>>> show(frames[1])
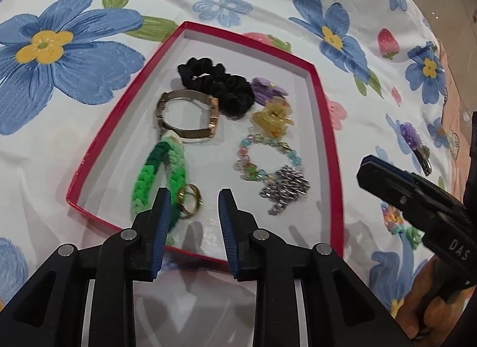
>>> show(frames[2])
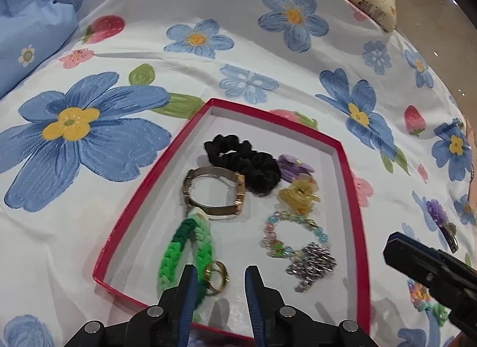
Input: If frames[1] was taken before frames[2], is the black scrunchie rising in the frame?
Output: No
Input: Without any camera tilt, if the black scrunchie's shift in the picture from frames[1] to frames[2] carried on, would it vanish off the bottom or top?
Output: Bottom
